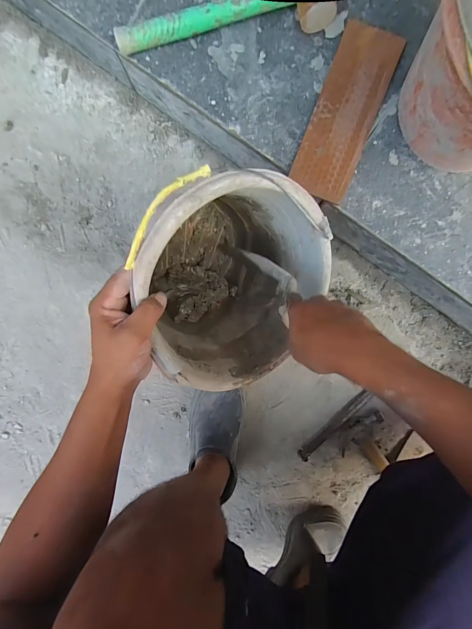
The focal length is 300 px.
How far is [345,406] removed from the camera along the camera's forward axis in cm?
58.0

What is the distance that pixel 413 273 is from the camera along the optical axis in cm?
50.0

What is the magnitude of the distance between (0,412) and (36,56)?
732 mm

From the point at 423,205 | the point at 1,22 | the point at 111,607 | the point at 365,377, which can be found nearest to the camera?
the point at 111,607

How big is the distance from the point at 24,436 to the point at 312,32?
36.84 inches

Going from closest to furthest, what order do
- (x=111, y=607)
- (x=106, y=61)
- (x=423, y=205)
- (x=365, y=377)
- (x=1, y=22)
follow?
(x=111, y=607), (x=365, y=377), (x=423, y=205), (x=106, y=61), (x=1, y=22)

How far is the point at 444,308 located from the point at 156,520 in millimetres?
551

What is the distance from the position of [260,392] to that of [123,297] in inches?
15.17

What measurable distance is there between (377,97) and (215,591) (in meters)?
0.621

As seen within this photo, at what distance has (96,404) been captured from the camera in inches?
11.44

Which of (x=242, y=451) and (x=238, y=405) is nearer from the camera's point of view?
(x=238, y=405)

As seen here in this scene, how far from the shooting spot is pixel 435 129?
384 mm

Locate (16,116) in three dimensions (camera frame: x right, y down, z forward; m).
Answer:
(-0.431, -0.390, 0.598)

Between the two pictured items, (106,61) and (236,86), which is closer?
(236,86)

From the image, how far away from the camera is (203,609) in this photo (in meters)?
0.211

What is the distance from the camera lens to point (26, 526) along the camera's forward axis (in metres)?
0.282

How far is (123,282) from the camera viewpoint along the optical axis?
0.943 feet

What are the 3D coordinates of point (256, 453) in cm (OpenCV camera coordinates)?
(4.2, 29.1, 63.8)

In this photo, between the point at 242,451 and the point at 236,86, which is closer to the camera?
the point at 236,86

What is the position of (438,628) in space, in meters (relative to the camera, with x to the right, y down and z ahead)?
(0.222, 0.344, 0.333)

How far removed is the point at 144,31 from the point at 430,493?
0.757m

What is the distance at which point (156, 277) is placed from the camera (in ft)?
1.634

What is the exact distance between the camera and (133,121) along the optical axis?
58.1 cm
